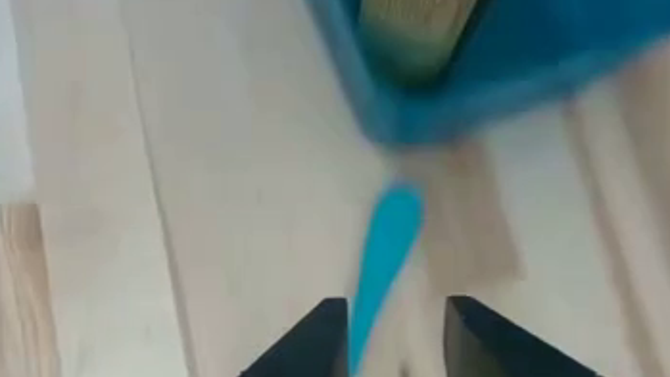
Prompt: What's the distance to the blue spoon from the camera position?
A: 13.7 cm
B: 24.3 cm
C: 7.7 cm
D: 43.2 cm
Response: B

